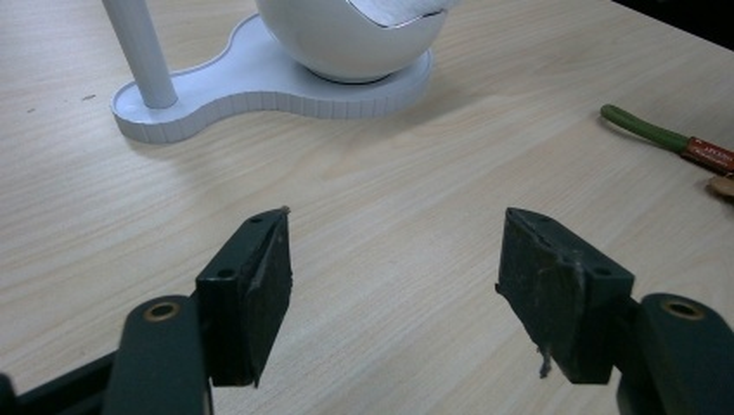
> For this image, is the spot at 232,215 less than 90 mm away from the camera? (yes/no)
no
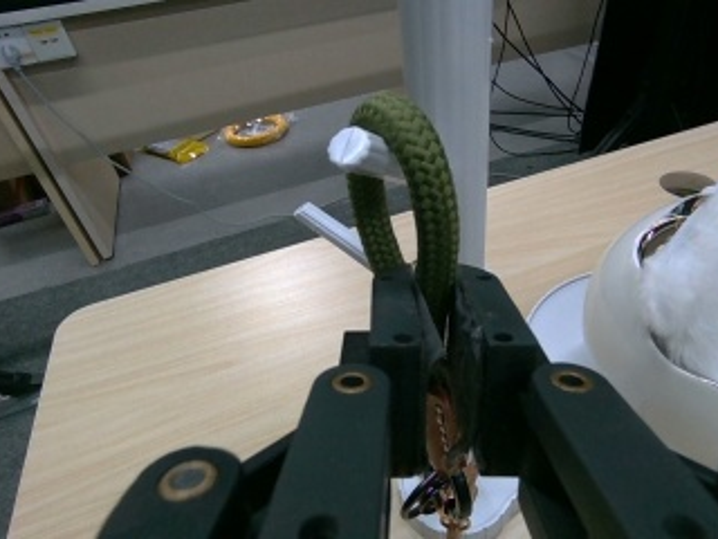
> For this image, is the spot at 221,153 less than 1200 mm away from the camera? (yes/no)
no
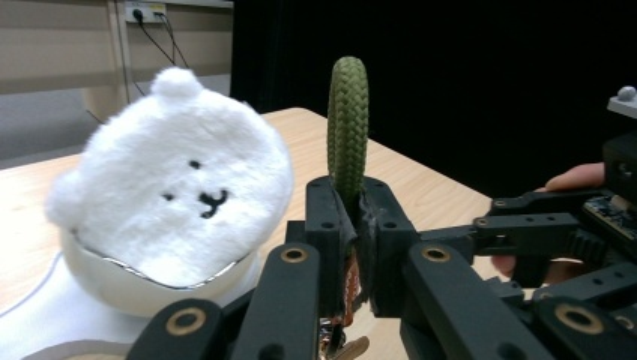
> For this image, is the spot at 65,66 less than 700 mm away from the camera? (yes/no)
no
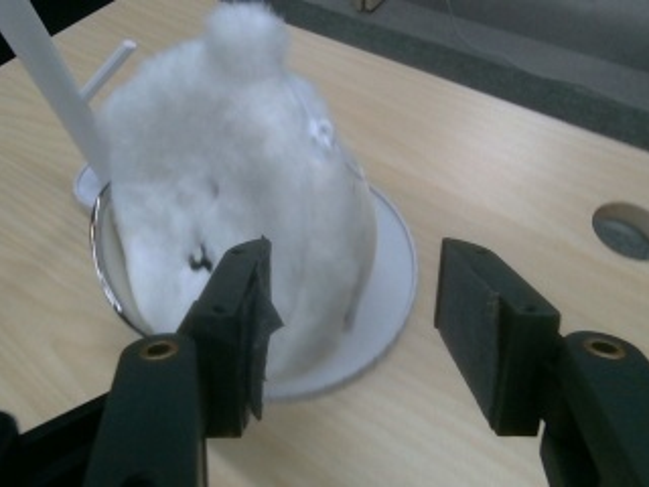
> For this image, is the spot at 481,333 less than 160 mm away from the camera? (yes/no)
yes
